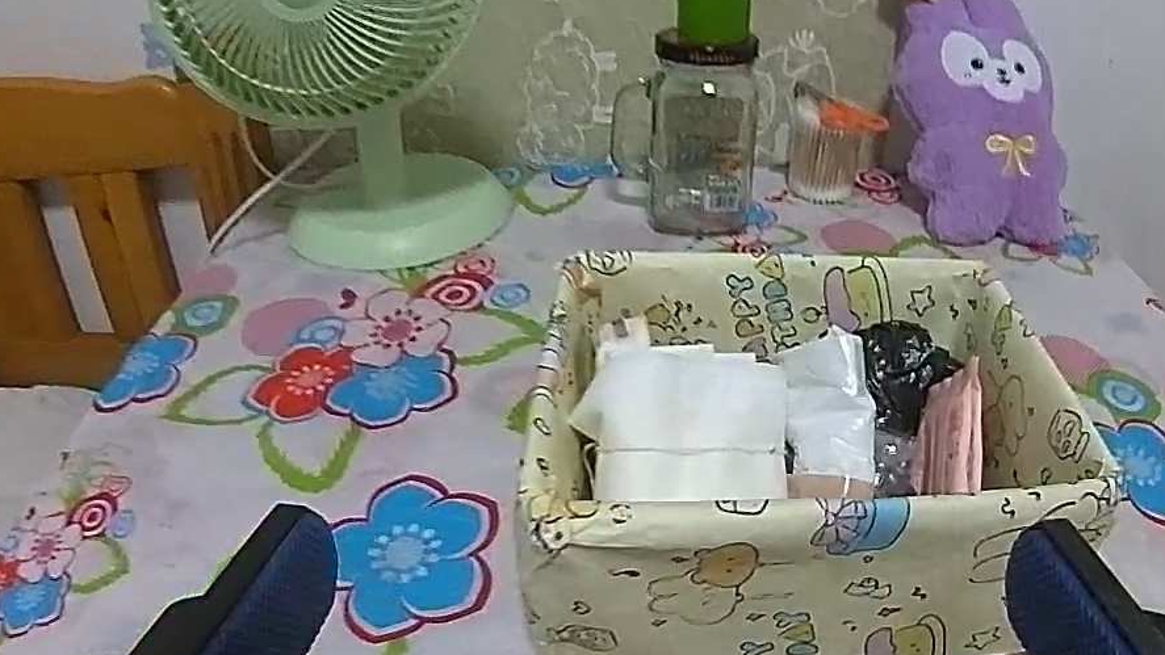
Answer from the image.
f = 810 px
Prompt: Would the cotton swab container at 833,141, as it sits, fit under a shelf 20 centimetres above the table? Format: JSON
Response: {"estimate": true}

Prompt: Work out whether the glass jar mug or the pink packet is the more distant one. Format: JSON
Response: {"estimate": "glass jar mug"}

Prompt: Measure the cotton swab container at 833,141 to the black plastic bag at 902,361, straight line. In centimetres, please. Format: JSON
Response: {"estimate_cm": 31.6}

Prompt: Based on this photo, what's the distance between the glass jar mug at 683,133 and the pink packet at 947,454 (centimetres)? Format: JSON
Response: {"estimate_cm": 31.6}

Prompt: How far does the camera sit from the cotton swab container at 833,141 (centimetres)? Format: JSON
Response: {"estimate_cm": 61.5}

